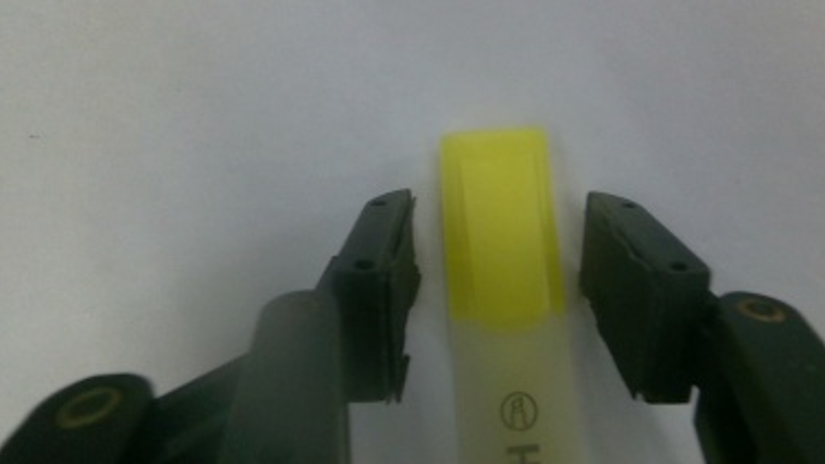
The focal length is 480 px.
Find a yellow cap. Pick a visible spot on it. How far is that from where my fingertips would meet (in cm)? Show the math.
Where the fingertips would meet: at (494, 228), depth: about 11.2 cm
Yellow cap: at (500, 235), depth: about 9.8 cm
Ahead = object depth - fingertip depth = 9.8 - 11.2 = -1.4 cm
Right of the fingertips: about 0.0 cm
Down from the fingertips: about 0.1 cm
Straight-line distance = sqrt(ahead^2 + right^2 + down^2) = sqrt((-1.4)^2 + 0.0^2 + 0.1^2) = 1.4 cm
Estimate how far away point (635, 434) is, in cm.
10.3
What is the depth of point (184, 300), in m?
0.108
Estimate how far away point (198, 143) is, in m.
0.114
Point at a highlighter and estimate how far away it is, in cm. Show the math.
Pixel: (517, 406)
Edges: (449, 303), (563, 294)
Size in pixels = sqrt((563 - 449)^2 + (303 - 294)^2) = 114 px
Actual size: about 2.3 cm
Distance = focal length * actual size / size in pixels = 480 * 2.3 / 114 = 9.7 cm
